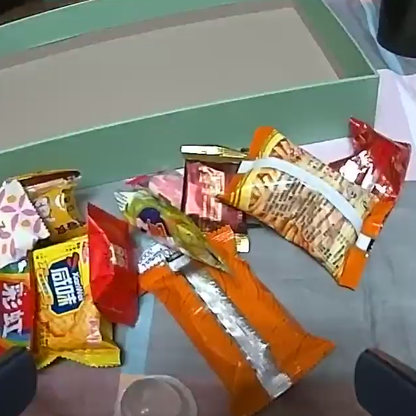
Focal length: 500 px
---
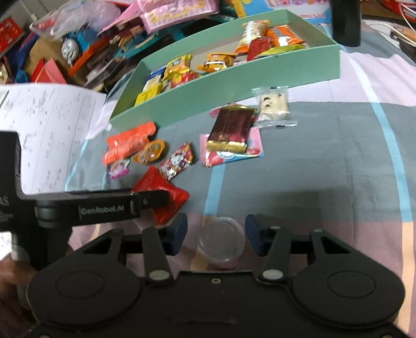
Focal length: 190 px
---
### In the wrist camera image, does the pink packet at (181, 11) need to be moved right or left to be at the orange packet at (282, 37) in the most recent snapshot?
Right.

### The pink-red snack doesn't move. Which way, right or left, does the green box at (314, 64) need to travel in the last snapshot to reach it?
Left.

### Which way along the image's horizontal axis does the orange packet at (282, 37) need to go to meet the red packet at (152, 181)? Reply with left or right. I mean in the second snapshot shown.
Left.

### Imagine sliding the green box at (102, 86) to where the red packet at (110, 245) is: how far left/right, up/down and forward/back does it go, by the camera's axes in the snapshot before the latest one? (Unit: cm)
Right by 4.2 cm, then down by 15.7 cm, then back by 18.9 cm.

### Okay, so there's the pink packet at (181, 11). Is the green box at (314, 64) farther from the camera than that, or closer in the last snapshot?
Closer.

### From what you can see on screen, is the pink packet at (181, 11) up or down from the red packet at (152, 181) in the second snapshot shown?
Up.

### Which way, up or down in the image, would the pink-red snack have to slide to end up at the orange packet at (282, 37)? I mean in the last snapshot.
Up.

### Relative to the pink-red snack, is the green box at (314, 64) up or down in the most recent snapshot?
Up.

